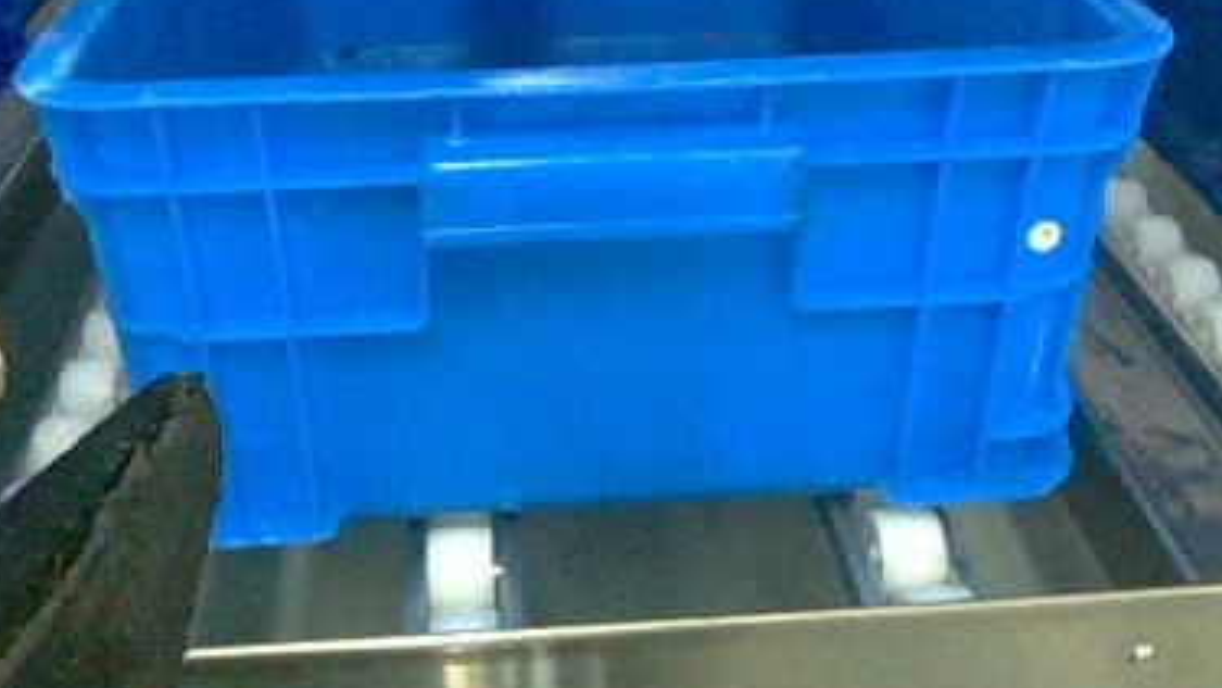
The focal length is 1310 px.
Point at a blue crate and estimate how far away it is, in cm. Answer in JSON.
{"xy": [571, 138], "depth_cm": 35.7}
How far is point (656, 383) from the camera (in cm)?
41.2
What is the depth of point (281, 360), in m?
0.40
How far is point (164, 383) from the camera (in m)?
0.10
